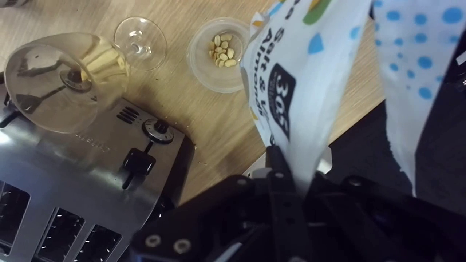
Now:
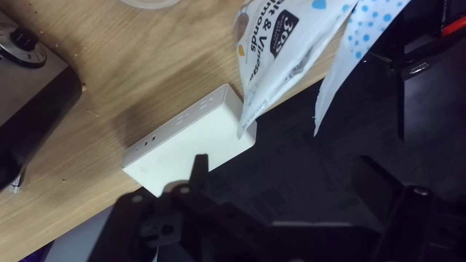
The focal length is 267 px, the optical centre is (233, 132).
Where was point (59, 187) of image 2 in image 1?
hidden
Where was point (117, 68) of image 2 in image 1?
[215, 129]
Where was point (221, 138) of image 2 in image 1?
hidden
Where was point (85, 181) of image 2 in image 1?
hidden
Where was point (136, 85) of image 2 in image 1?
[229, 138]
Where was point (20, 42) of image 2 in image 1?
[160, 129]
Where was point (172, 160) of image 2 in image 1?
hidden
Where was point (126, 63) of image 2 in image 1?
[221, 124]
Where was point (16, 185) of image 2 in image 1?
hidden
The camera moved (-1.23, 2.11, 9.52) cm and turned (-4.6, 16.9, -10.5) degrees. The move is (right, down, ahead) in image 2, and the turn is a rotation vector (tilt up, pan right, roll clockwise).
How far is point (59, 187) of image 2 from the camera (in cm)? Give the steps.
In image 1: hidden, so can't triangulate
Estimated depth ~ 43.4 cm
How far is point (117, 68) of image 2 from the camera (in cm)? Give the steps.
In image 1: (215, 129)
Lens distortion: small
With the camera's turn undone = (215, 129) rotated by (4.6, -16.9, 10.5) degrees = (135, 95)
Shift in y = 95 - 68 = 27 px
Pixels from centre = 95 - 132 = -37 px
Depth = (focal length * move down - pixels from centre * move ahead) / shift = (267 * 2.11 - (-37) * 9.52) / 27 = (563.37 - (-352.24)) / 27 = 915.61 / 27 = 33.9 cm
